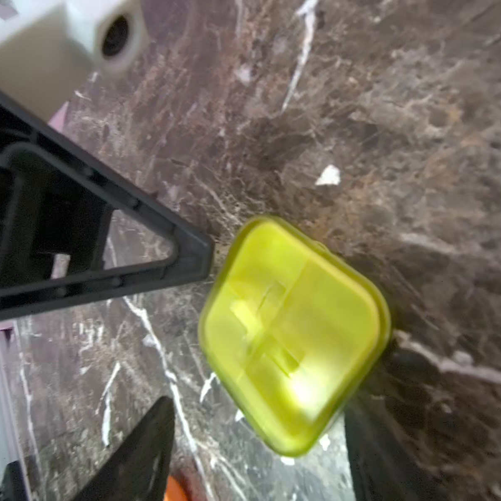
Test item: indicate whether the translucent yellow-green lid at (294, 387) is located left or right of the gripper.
Right.
